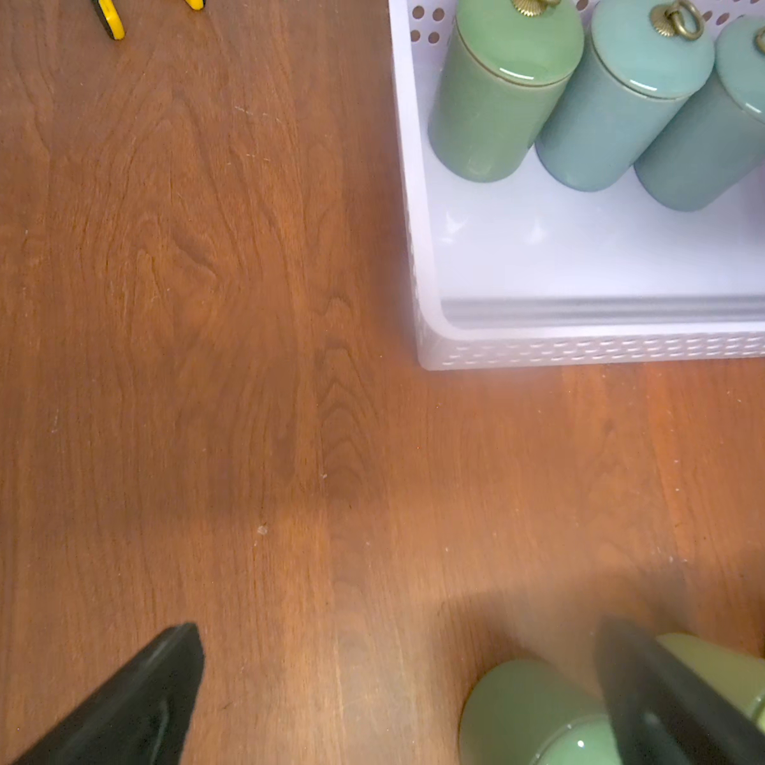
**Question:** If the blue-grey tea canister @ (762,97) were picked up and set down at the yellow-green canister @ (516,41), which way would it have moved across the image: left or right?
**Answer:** left

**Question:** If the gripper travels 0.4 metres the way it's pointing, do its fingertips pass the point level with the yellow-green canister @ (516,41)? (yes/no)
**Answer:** yes

